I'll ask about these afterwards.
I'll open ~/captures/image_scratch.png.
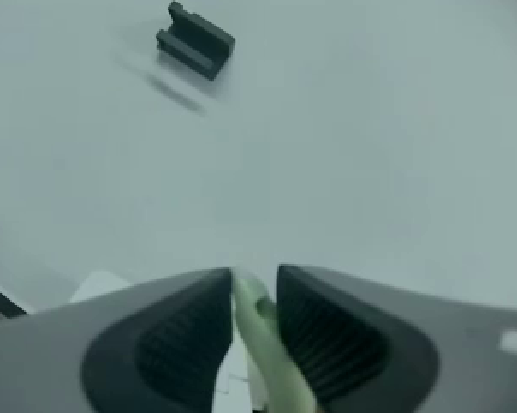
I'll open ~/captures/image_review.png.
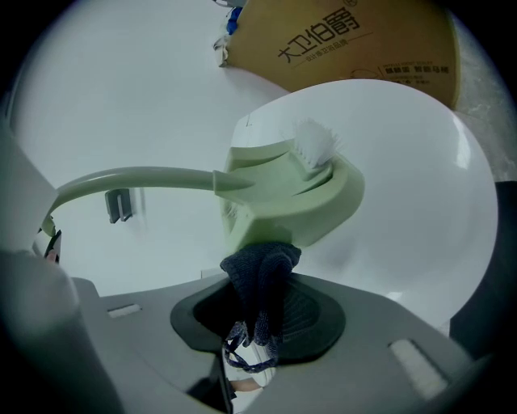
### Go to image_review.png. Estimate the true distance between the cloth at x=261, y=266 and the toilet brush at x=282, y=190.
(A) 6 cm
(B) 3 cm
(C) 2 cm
(A) 6 cm

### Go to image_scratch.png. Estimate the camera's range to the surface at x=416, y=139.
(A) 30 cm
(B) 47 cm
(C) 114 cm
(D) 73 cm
(D) 73 cm

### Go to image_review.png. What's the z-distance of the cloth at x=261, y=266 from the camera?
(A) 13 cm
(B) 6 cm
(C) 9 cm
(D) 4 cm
(C) 9 cm

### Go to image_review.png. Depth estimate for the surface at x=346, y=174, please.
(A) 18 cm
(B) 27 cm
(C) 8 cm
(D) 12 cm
(C) 8 cm

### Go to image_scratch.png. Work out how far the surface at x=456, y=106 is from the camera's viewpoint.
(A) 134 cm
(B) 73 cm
(B) 73 cm

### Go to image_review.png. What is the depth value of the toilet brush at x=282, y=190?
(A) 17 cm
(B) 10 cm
(B) 10 cm

